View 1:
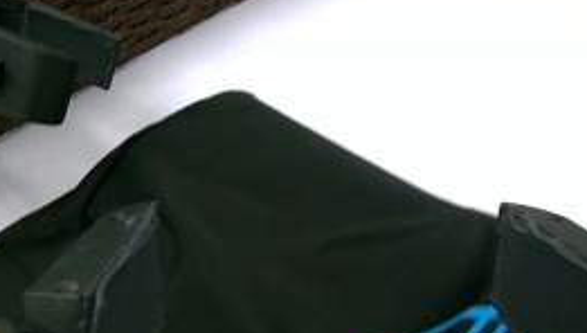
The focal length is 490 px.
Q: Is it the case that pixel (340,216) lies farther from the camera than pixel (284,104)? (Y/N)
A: N.
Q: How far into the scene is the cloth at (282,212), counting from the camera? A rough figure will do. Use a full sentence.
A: Measured from the camera, the cloth at (282,212) is 8 inches away.
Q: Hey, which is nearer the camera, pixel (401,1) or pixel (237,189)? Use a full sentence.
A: Between pixel (401,1) and pixel (237,189), the one closer to the camera is pixel (237,189).
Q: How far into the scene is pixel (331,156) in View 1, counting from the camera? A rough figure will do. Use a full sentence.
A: Pixel (331,156) in View 1 appears at a camera distance of 9 inches.
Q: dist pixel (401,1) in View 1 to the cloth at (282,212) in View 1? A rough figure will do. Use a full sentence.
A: Going straight from pixel (401,1) in View 1 to the cloth at (282,212) in View 1 covers 8 inches.
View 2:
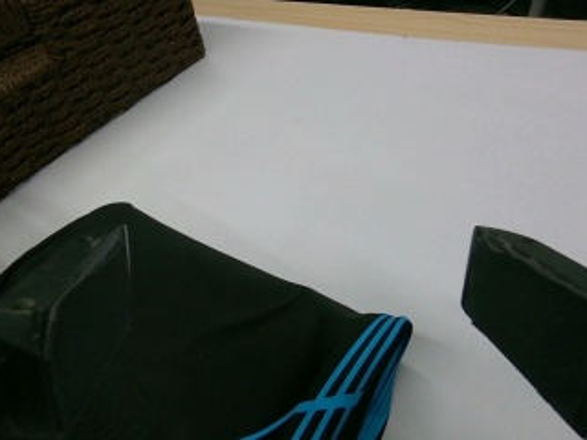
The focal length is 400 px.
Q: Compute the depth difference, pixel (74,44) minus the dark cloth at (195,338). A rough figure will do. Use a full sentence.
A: The front-to-back separation from the dark cloth at (195,338) back to pixel (74,44) is 4 inches.
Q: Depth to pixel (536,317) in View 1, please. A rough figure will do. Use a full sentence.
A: The camera's distance to pixel (536,317) in View 1 comes out to 3 inches.
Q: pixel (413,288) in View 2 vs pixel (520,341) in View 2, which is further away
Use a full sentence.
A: Seen from the camera, of pixel (413,288) in View 2 and pixel (520,341) in View 2 the further one is pixel (413,288) in View 2.
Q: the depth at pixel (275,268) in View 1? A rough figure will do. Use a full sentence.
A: Along the camera's viewing axis, pixel (275,268) in View 1 is 7 inches out.
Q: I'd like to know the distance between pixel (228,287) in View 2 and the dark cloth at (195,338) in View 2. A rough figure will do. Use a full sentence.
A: The straight-line distance between pixel (228,287) in View 2 and the dark cloth at (195,338) in View 2 is 1 inch.
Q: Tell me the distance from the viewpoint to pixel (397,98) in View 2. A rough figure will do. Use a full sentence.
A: The distance from the camera to pixel (397,98) in View 2 is 12 inches.
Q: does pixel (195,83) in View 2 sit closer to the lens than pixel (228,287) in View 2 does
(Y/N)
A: N.
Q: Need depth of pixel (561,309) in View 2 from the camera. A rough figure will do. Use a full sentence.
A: Pixel (561,309) in View 2 lies at roughly 3 inches from the camera.
